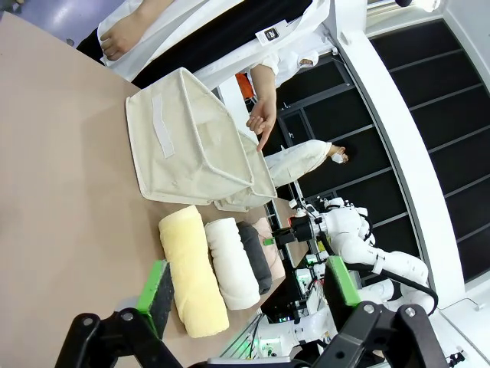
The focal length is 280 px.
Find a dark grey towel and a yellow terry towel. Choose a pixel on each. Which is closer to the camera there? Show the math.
Dark grey towel: pixel (249, 235), depth ≈ 76.1 cm
Yellow terry towel: pixel (200, 302), depth ≈ 41.8 cm
Comparison: 41.8 < 76.1
Closer: yellow terry towel
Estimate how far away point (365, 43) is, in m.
4.27
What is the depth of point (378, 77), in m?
4.14
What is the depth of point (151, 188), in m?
0.47
